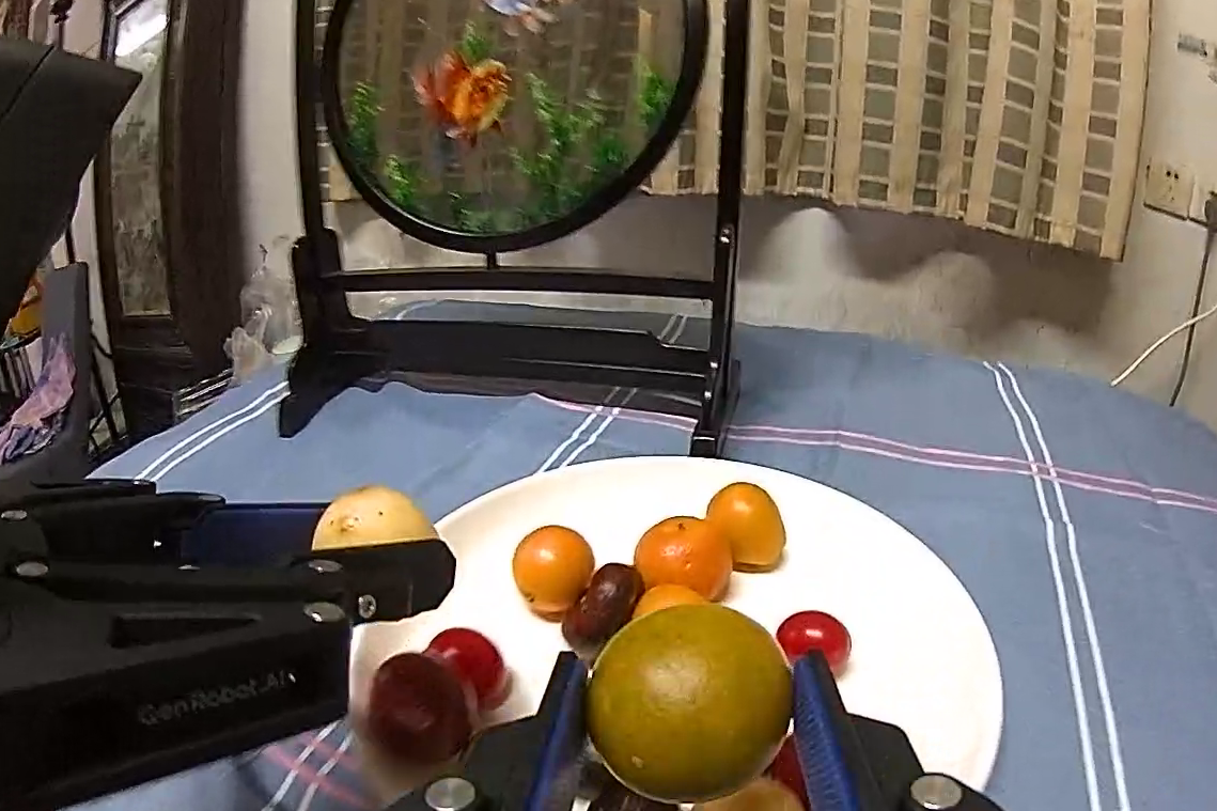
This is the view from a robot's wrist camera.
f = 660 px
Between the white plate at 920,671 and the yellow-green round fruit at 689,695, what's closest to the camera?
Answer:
the yellow-green round fruit
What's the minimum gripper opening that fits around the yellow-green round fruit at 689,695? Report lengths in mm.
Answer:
around 36 millimeters
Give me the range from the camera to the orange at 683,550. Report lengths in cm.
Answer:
around 28.0 centimeters
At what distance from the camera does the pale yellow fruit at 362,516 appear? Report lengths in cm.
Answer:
around 14.9 centimeters
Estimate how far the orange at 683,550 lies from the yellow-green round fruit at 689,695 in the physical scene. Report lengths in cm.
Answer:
around 17.5 centimeters
